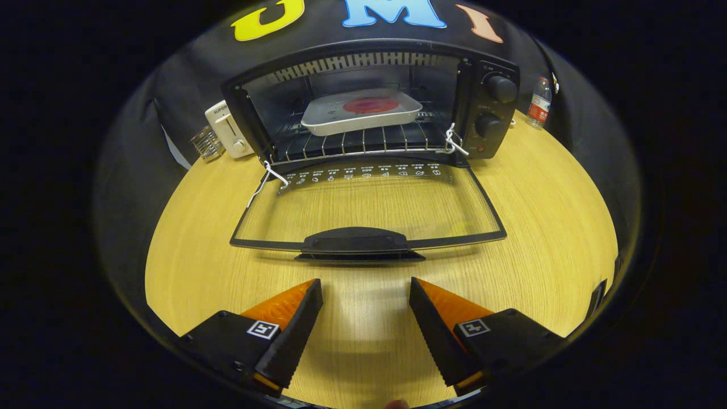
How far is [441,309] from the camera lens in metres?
0.093

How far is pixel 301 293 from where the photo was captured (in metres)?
0.119

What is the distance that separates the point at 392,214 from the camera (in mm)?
194

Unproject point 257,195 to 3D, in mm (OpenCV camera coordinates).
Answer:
(-140, -24, 204)

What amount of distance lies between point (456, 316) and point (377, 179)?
0.606ft

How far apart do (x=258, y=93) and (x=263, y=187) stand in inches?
5.81

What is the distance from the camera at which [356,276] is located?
0.526 ft

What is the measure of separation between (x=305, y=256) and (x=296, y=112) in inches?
11.62

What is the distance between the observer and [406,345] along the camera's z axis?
117 millimetres

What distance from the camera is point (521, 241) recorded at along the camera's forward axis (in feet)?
0.512

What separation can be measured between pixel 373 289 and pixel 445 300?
0.069 meters

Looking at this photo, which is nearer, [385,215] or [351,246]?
[351,246]

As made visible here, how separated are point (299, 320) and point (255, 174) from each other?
0.916 ft

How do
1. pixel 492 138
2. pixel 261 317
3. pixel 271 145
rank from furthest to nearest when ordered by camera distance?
pixel 271 145 > pixel 492 138 > pixel 261 317

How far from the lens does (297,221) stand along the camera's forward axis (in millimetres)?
199

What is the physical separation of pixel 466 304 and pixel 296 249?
0.131 meters

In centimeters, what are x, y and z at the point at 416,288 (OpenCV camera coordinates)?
(3.7, 6.7, 12.7)

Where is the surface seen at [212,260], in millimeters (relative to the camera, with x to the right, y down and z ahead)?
(-216, 77, 182)

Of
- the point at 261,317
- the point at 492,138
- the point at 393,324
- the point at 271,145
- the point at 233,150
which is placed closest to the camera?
the point at 261,317

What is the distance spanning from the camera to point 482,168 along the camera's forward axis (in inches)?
8.79

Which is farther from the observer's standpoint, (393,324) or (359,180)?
(359,180)

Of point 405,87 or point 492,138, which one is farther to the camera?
point 405,87

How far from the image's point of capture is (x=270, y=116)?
0.197 metres
